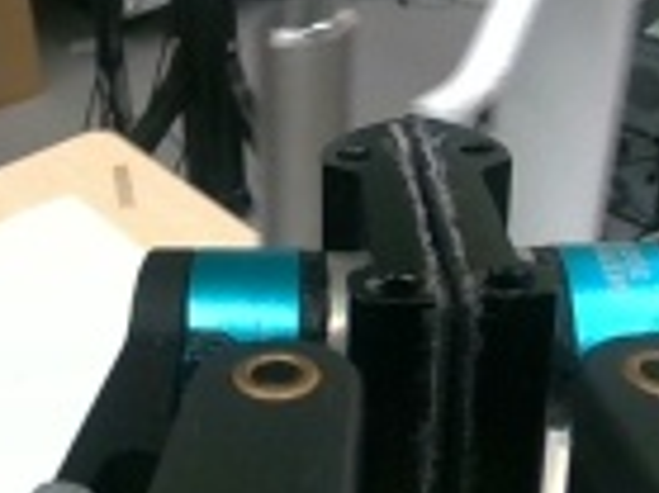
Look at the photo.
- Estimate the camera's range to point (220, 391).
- 0.069 m
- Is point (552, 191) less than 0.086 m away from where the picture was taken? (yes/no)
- no
